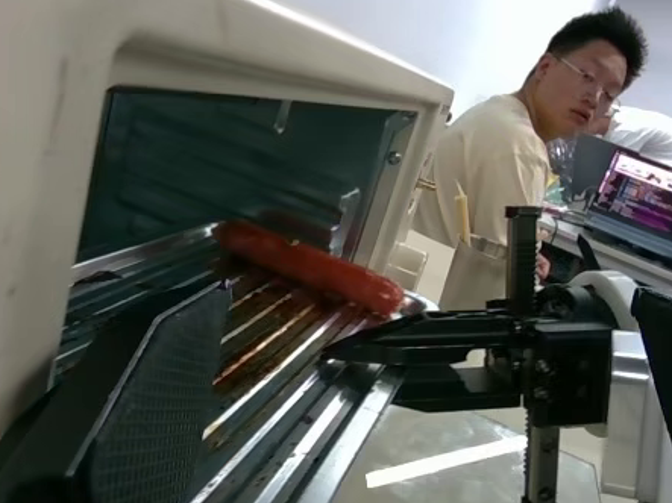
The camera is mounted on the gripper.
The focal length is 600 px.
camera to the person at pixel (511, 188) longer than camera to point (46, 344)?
yes
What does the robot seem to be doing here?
It seems to be handling a sausage on the metal rollers of a grill-like machine.
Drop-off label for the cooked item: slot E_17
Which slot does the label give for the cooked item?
The label gives slot E_17.
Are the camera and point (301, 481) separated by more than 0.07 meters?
yes
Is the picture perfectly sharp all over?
No, it looks somewhat soft and blurry in places.
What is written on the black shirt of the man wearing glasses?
His shirt isn't black; it is a pale cream colour, and no writing can be seen on it.
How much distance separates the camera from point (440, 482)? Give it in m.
around 0.298 meters
